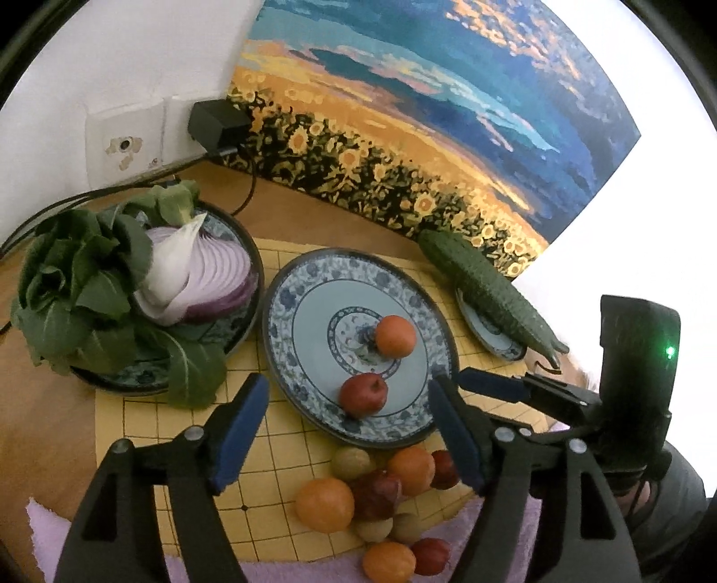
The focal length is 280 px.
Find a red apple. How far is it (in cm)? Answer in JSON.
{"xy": [363, 395], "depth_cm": 16.4}
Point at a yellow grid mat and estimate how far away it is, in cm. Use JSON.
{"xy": [135, 431], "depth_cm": 11.4}
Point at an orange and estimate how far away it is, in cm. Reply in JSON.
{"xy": [395, 336], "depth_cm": 20.4}
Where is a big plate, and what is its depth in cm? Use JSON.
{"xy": [287, 332], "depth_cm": 19.1}
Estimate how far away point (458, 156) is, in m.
0.265
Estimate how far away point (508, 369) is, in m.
0.298
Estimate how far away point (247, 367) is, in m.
0.172
